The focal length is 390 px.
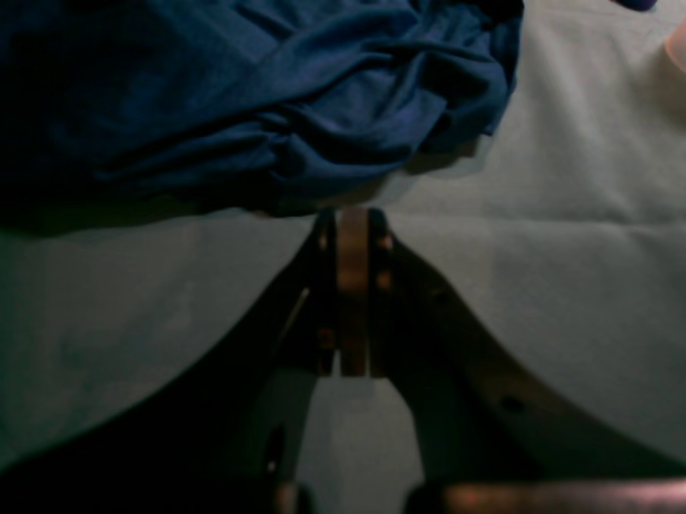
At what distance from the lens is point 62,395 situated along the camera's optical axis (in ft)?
0.508

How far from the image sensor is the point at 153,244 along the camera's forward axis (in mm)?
190

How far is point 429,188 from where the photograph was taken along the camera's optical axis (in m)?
0.231

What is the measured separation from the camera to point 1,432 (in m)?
0.147

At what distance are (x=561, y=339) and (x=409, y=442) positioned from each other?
0.312 feet

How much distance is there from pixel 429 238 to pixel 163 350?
0.139 meters

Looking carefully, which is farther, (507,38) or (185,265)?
(507,38)

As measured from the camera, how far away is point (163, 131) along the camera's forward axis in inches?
7.37

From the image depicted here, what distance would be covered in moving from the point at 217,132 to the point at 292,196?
0.048 meters

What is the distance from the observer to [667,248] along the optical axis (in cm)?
22.9

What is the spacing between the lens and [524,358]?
0.605 feet

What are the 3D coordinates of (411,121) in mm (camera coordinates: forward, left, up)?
(221, -39, 77)

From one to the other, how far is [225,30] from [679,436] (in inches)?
12.67

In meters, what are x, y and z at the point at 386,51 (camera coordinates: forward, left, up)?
(0.258, -0.029, 0.136)

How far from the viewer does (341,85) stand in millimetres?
238

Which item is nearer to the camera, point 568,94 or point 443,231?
point 443,231

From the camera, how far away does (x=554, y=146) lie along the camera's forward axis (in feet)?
0.864

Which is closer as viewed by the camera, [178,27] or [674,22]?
[178,27]

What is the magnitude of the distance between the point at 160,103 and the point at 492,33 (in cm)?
26.2

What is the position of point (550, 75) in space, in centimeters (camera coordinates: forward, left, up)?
(30.5, -16.6, 14.6)

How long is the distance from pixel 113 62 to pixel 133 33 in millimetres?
20
